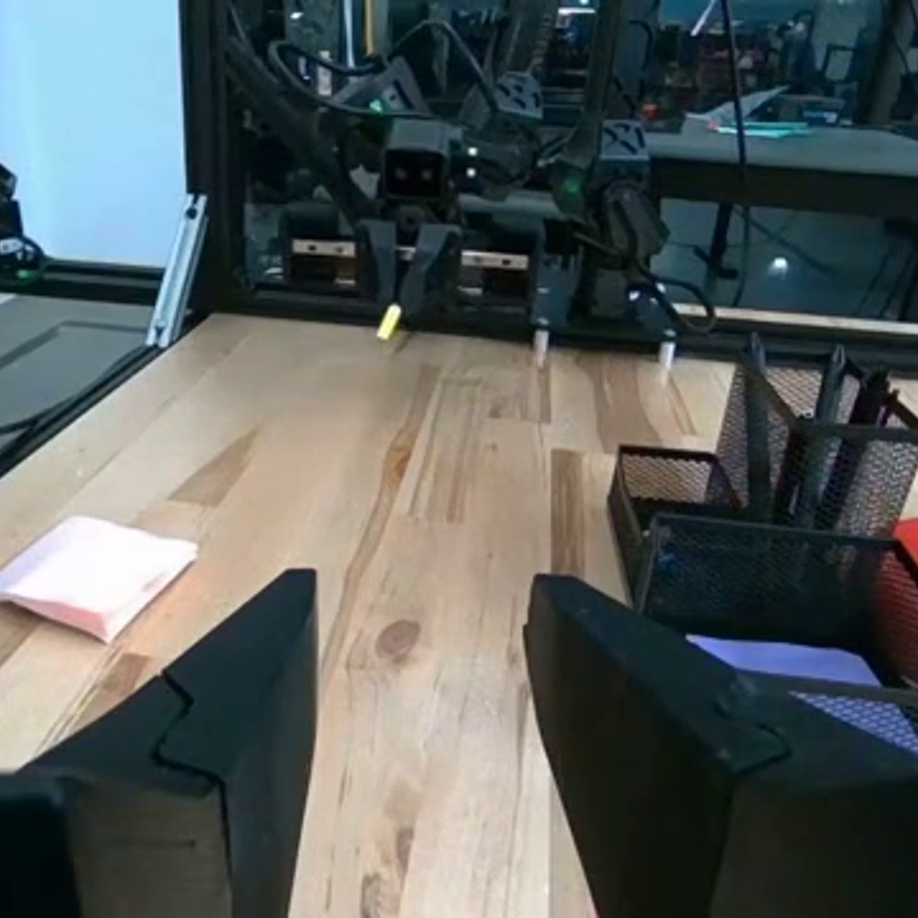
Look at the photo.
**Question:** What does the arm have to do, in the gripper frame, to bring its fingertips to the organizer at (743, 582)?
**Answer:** 6.3 inches right / 4.8 inches down / 8.8 inches forward

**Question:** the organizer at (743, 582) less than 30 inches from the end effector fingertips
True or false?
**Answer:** True

